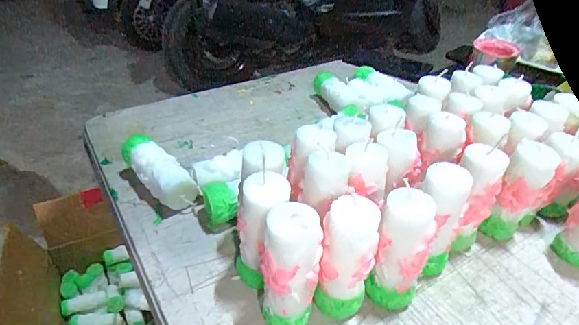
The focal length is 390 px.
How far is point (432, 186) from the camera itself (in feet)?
1.060

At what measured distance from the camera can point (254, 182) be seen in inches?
11.86

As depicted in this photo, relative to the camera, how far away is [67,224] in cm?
116.1

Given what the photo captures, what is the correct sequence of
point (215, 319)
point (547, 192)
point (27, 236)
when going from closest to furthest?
point (215, 319) → point (547, 192) → point (27, 236)

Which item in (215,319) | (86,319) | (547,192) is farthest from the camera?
(86,319)

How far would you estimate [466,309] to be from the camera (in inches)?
13.50

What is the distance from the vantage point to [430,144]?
40.3 centimetres

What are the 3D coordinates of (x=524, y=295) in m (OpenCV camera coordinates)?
(0.213, 0.121, 0.357)

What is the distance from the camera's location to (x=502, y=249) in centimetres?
40.0

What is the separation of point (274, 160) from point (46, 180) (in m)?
1.879

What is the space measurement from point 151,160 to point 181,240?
9.9 cm

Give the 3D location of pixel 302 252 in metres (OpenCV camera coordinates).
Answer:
(0.009, 0.061, 0.267)

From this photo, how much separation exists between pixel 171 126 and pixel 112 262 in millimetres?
765

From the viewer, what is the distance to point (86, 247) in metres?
1.166

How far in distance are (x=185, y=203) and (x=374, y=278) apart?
0.687ft

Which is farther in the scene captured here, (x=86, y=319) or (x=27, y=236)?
(x=27, y=236)

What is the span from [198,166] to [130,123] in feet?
0.773

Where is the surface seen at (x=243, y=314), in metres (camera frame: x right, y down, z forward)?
(-0.038, 0.126, 0.326)

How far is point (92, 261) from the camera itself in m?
1.171

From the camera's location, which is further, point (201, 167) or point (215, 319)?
point (201, 167)

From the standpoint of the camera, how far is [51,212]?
1154 millimetres

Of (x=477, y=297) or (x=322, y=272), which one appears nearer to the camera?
(x=322, y=272)

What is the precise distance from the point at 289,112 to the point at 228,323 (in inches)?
14.11
